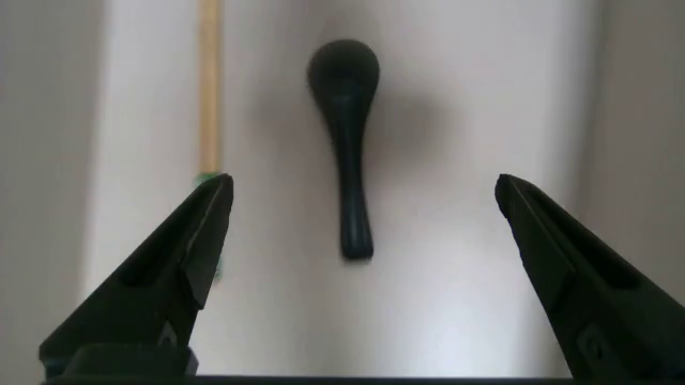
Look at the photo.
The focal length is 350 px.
Q: Say how far the black spoon @ (345, 139) is from point (150, 54). (Unit: meters) Just the number.
A: 0.153
Q: Say how far the chopsticks @ (210, 96) is from point (412, 125). (Unit: meters) Just the number.
A: 0.141
Q: Say how far point (384, 97) is from point (56, 208). (Unit: meters) Just the number.
A: 0.224
Q: Say how far point (320, 172) is from point (308, 151). (Unit: meters) Just the number.
A: 0.017
Q: depth from camera for the black spoon @ (345, 139)
(Unit: meters) Just the number.
A: 0.225
Q: depth of point (150, 54)
(Unit: meters) Just the number.
A: 0.244
Q: What's the z-distance of the chopsticks @ (210, 96) from the camera, in meters? Just the number.
A: 0.244
Q: Tell me the distance from the viewpoint to point (382, 83). (Unit: meters) Just the number.
A: 0.225
